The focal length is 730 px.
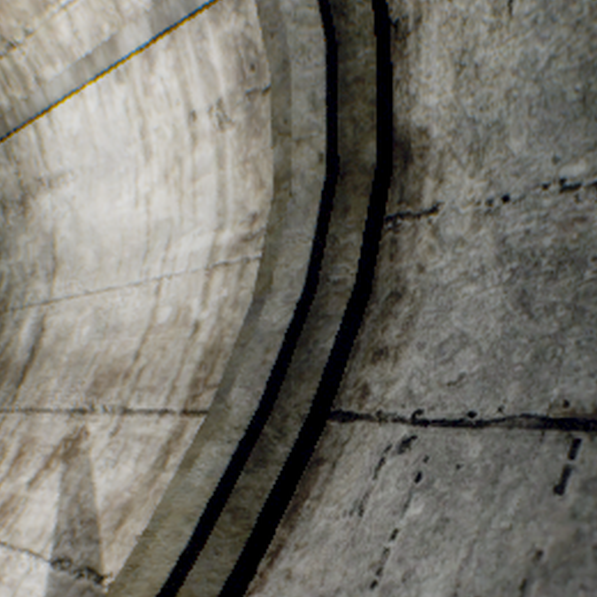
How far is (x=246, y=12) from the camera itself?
1.51 meters

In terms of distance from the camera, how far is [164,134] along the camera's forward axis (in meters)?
1.78

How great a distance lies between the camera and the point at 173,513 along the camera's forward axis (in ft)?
3.54

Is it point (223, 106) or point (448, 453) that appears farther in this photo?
point (223, 106)

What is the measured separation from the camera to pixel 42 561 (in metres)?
1.38

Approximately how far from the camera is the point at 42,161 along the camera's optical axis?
2228 millimetres

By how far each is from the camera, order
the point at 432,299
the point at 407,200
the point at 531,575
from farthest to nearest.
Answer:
1. the point at 407,200
2. the point at 432,299
3. the point at 531,575

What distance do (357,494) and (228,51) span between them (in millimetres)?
973

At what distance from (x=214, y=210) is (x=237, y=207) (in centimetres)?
8

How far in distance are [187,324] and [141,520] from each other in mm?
448

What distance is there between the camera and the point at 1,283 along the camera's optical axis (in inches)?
98.3

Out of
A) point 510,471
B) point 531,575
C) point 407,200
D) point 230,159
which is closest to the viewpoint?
point 531,575

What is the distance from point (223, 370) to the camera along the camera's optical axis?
53.9 inches

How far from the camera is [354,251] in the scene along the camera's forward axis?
118 centimetres

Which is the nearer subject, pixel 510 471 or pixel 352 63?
pixel 510 471

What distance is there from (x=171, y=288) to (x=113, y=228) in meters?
0.36

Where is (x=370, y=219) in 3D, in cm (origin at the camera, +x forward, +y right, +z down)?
(119, 12, -11)

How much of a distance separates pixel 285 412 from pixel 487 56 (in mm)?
586

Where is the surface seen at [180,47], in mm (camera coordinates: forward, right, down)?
(1680, -226, -486)

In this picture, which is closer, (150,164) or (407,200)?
(407,200)

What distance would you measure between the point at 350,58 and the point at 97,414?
90 centimetres

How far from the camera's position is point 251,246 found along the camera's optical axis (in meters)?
1.48

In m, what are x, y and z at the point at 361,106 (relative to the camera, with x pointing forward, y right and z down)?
(1.25, 0.11, -0.29)
